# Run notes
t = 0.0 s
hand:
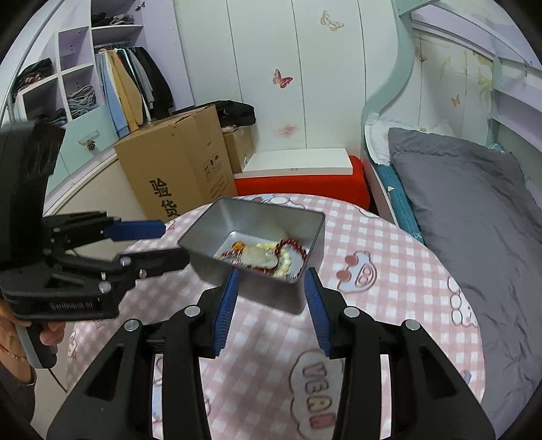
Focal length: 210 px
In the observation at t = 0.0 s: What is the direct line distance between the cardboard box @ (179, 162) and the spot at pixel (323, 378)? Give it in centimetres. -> 82.5
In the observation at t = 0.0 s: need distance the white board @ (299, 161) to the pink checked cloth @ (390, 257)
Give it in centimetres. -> 104.0
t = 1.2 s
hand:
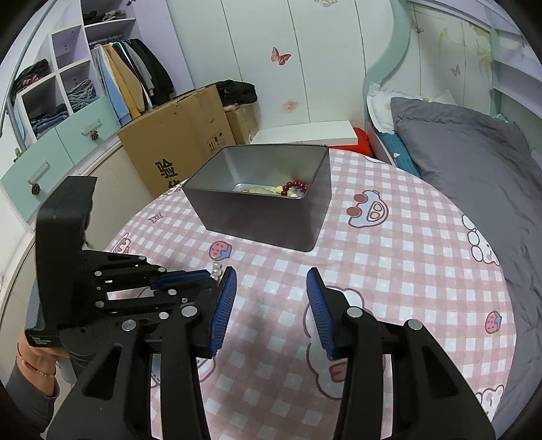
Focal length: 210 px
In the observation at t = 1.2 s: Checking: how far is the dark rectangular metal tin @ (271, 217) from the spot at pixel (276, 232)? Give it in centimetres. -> 1.9
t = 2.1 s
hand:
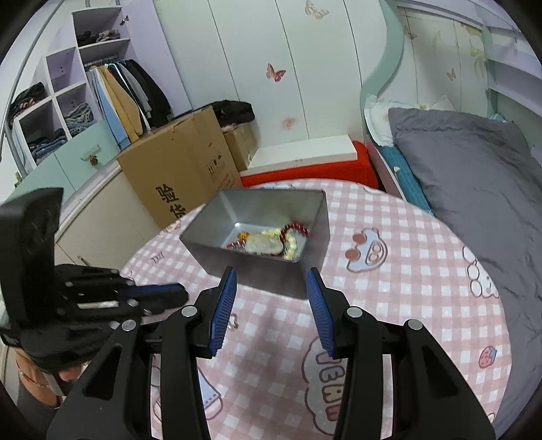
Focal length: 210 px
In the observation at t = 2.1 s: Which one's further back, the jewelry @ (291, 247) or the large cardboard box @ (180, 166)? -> large cardboard box
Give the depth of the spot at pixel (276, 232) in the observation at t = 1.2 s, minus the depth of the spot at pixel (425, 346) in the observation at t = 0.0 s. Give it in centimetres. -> 14.8
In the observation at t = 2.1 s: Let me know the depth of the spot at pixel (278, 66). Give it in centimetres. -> 101.8
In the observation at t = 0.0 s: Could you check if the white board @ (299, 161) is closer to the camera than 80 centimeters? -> nope
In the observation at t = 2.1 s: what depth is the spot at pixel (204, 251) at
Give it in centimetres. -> 20.9
